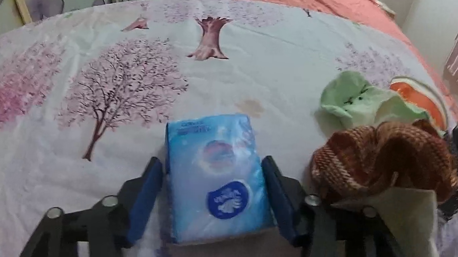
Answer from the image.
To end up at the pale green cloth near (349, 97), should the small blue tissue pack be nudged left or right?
right
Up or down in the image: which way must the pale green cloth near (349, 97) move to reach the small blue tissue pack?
down
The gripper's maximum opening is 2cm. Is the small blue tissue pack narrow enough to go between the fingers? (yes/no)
No.
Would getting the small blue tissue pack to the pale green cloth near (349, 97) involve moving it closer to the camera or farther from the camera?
farther
